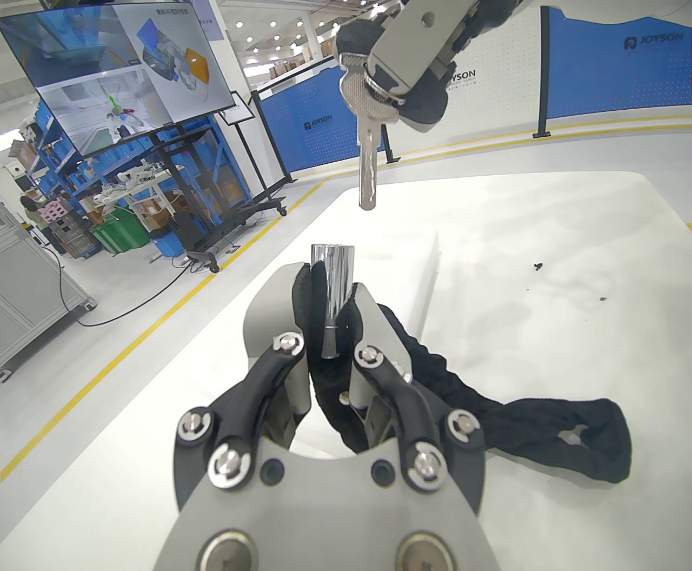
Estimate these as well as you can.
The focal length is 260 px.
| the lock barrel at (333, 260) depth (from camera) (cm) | 11.4 |
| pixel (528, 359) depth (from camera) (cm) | 22.4 |
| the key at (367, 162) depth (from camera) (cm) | 11.0 |
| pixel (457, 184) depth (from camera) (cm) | 54.2 |
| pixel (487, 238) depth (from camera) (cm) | 37.6 |
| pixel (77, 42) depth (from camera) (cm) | 130.6 |
